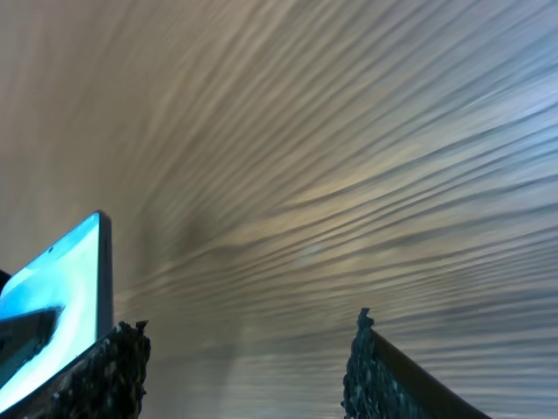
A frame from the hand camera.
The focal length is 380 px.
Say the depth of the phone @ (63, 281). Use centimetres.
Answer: ~18.2 centimetres
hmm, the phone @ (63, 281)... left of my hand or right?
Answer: left
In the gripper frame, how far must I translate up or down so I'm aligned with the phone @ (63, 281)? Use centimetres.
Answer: down: 3.7 centimetres
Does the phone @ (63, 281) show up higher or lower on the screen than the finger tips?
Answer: higher
